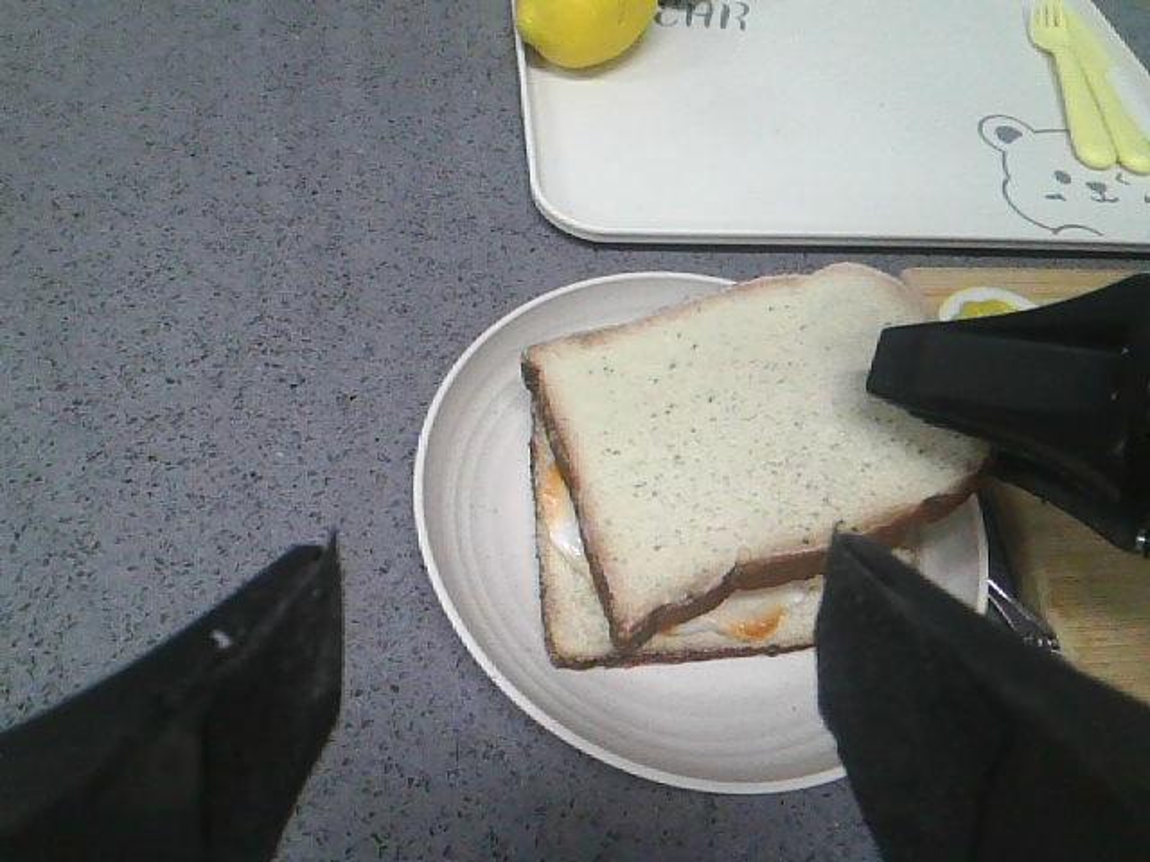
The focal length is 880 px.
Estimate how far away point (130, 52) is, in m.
0.45
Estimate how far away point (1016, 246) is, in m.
0.43
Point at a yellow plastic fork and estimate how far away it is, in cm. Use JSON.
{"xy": [1091, 142], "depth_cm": 48.9}
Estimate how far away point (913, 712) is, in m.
0.09
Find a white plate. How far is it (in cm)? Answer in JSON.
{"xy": [728, 726], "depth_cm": 28.2}
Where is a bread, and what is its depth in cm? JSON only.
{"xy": [716, 430], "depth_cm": 29.3}
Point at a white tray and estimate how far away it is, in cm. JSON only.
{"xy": [884, 121], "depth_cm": 49.0}
